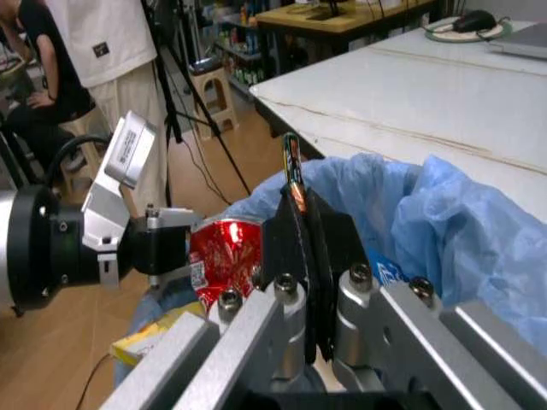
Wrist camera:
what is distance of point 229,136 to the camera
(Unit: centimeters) 258.6 cm.
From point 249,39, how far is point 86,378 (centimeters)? 257.2 cm.
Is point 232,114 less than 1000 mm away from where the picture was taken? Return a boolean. False
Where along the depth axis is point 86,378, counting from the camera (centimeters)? 111.9 cm.
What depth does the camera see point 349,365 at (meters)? 0.095 m.
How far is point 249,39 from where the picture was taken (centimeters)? 286.1 cm.
